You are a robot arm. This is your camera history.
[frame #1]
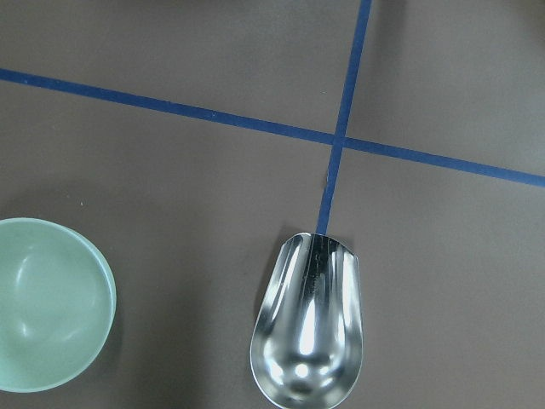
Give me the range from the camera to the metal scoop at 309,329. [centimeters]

34.3 cm

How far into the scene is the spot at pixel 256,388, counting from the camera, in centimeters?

37.0 cm

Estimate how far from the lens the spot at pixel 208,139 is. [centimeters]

36.3 cm

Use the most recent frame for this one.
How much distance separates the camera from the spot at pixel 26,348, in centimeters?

34.1 cm

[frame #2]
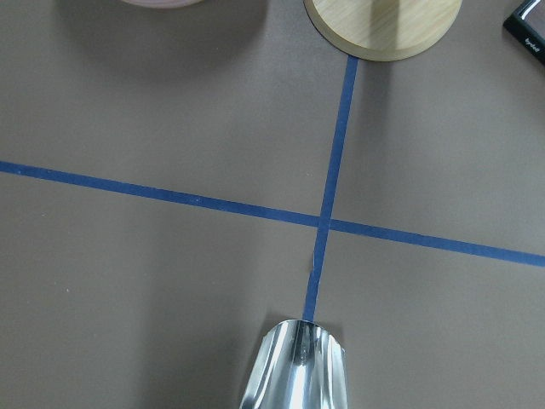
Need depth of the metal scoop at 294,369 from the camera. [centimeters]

33.3 cm

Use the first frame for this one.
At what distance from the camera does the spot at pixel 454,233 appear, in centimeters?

38.0 cm

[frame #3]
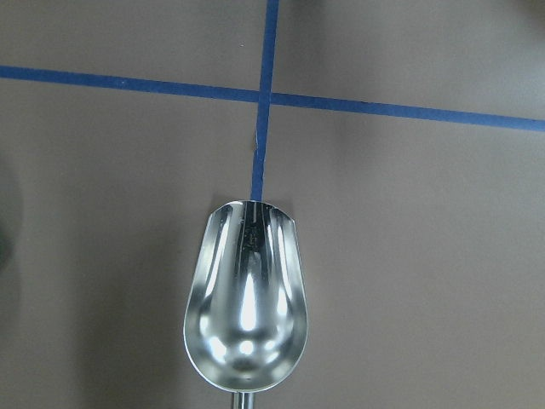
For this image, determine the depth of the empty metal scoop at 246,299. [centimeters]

31.6 cm

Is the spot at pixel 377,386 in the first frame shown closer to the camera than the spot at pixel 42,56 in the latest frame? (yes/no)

no

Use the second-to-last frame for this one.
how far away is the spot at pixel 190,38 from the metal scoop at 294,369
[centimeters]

31.6 cm

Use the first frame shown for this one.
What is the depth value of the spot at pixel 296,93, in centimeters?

36.7 cm

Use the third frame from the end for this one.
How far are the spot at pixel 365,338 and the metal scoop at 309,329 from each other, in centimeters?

6.8 cm

